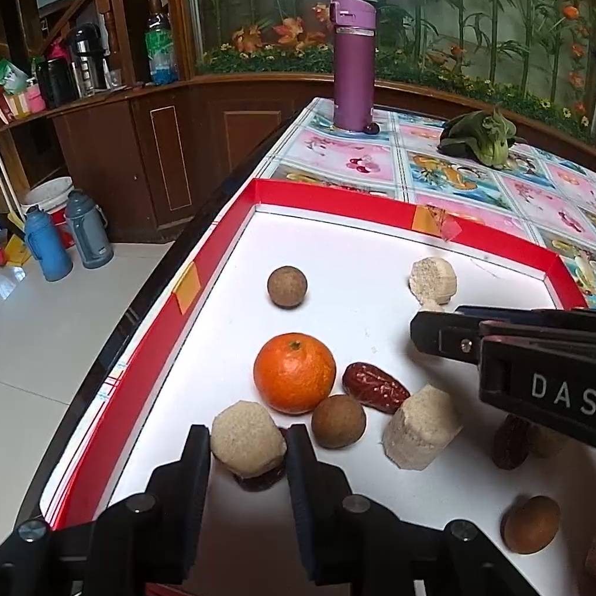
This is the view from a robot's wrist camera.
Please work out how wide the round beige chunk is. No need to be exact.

2 cm.

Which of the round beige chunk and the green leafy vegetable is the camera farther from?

The green leafy vegetable.

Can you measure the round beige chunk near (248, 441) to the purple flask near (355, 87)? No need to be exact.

53 cm.

